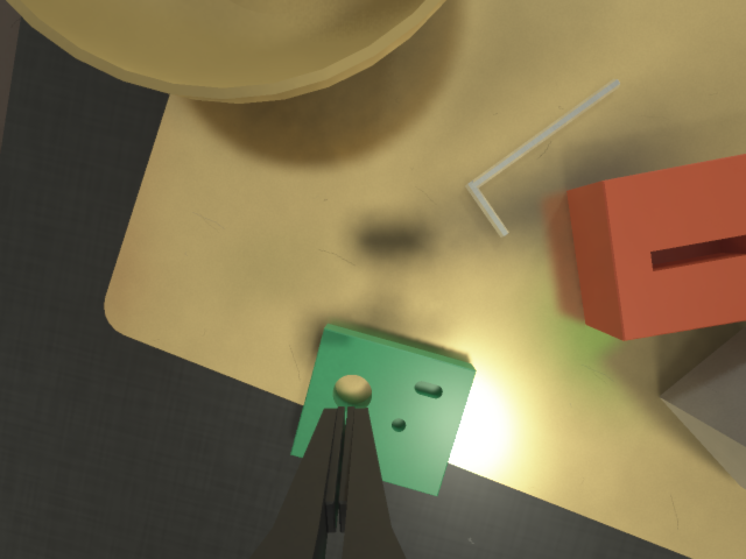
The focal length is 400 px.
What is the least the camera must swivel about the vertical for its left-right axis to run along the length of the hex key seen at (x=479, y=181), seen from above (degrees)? 36 deg.
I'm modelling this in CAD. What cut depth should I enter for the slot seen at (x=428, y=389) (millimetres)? 4 mm.
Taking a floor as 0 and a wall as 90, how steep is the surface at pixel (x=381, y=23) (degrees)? 46 deg.
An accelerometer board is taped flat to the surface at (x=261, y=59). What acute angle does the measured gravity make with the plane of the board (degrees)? 53 deg.
